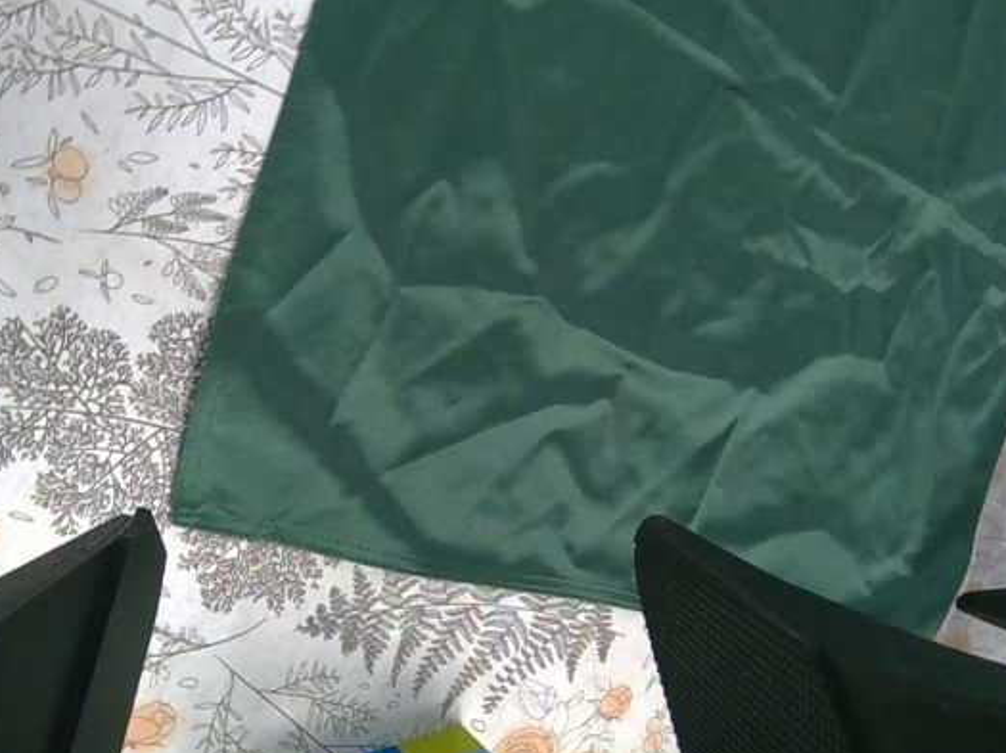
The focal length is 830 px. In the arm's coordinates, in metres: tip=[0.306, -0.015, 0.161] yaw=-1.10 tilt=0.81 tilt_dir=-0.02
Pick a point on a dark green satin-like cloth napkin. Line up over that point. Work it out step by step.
Dark green satin-like cloth napkin: pixel (673, 192)
Spot straight below the gripper: (203, 406)
Gap right in the image ≈ 0.204 m
Gap up in the image ≈ 0.079 m
Image right, in the arm's axes = (cos(yaw), sin(yaw)) = (cos(-1.10), sin(-1.10)) = (0.454, -0.891)
Image up, in the arm's axes = (-sin(yaw), cos(yaw)) = (0.891, 0.454)
Move = gap right * image right + gap up * image up = 0.204 * (0.454, -0.891) + 0.079 * (0.891, 0.454) = (0.163, -0.146) m
Target = tip + move = (0.306, -0.015) + (0.163, -0.146) = (0.469, -0.161) m
Distance to move = sqrt(0.163^2 + (-0.146)^2) = 0.219 m
Already lined up (within 0.02 m)? 0.219 >= 0.02, so no
